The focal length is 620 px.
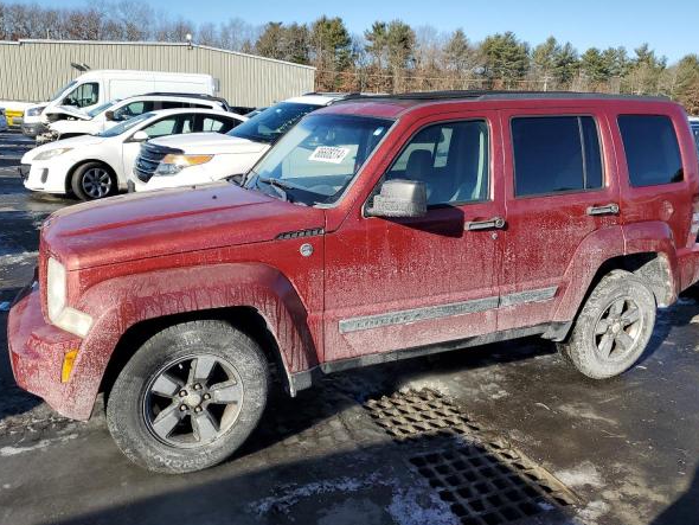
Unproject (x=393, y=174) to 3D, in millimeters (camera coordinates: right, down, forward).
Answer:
(263, -519, 3690)

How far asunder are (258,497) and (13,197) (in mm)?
10023

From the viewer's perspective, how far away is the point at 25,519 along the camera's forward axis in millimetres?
2975

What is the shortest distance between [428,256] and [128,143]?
8533mm

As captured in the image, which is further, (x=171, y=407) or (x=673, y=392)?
(x=673, y=392)

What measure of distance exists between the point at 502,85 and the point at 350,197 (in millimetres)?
44505

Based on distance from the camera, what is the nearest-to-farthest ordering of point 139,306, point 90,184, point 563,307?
point 139,306
point 563,307
point 90,184

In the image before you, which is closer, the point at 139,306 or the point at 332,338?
the point at 139,306

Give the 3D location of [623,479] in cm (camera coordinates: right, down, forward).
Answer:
(153, 121, 348)

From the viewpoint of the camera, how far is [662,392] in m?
4.61

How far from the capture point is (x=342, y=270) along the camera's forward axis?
354 cm

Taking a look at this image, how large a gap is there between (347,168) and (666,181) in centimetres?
264

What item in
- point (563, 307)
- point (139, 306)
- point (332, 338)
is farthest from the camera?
point (563, 307)

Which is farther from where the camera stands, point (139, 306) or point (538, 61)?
point (538, 61)

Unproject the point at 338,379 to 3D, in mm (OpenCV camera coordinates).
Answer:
(-83, 865, 4612)

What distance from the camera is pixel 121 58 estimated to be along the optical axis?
35.7m

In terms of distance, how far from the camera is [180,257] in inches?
126

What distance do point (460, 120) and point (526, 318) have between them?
1412 mm

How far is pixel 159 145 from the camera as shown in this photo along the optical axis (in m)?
8.68

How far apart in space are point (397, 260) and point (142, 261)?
143 centimetres

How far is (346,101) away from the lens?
15.0 ft

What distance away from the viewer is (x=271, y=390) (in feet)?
14.4

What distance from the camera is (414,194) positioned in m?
3.32
